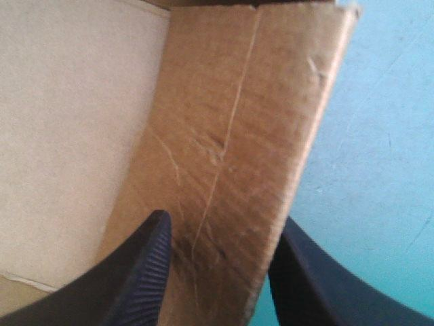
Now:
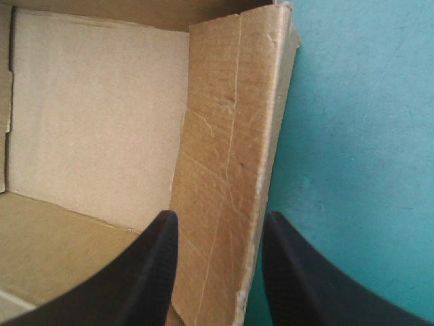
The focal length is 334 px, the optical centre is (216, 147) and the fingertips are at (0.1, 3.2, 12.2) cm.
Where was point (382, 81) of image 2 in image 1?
[368, 102]
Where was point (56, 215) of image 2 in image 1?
out of view
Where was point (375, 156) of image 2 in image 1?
[344, 189]
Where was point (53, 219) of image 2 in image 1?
out of view
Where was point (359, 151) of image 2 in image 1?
[327, 181]
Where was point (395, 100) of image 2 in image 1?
[377, 127]
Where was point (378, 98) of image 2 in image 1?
[360, 121]
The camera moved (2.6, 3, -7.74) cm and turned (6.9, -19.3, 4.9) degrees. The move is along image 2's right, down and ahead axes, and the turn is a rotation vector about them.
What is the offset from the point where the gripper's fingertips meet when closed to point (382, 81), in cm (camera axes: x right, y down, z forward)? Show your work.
Match in image 1: (368, 102)
Lens distortion: small
Corrected for the turn = (368, 102) rotated by (-6.9, 19.3, -4.9) degrees = (528, 115)
Shift in x = 528 - 382 = 146 px
Pixels from centre = 528 - 216 = 312 px
Depth = (focal length · move right - pixels from centre · move ahead) / shift = (334 · 2.6 - 312 · (-7.74)) / 146 = (868.4 - (-2414.88)) / 146 = 3283.28 / 146 = 22.5 cm
Right of the camera ≈ 11.1 cm
Down from the camera ≈ -4.3 cm
From the fingertips = (right, down, depth) - fingertips = (11.1, -4.3, 22.5) - (0.1, 3.2, 12.2) = (11.0, -7.5, 10.3) cm
Would closing now pinch that exact spot? no
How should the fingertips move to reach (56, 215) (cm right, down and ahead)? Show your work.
Match in image 1: out of view, so can't triangulate
Depth by eye ≈ 29.8 cm
Right of the camera ≈ -14.1 cm
Down from the camera ≈ 6.0 cm
From the fingertips = (right, down, depth) - fingertips = (-14.1, 6.0, 29.8) - (0.1, 3.2, 12.2) = (-14.2, 2.8, 17.6) cm
Would closing now pinch that exact spot? no
